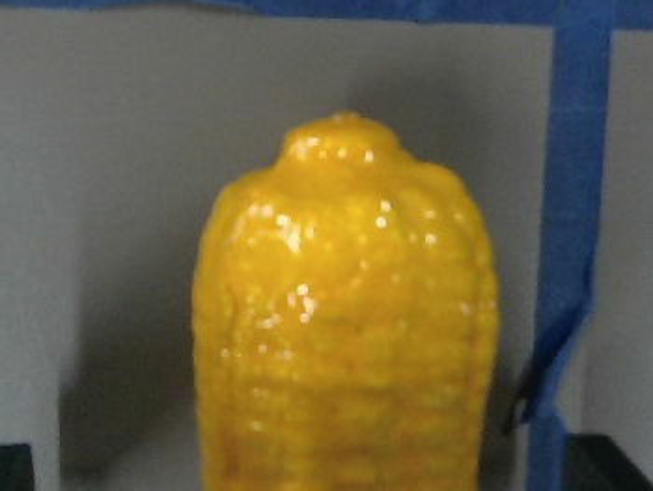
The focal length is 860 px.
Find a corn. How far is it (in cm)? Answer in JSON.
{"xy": [346, 351], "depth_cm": 11.4}
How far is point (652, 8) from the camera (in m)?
0.146
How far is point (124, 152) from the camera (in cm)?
14.7
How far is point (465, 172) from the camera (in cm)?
14.8
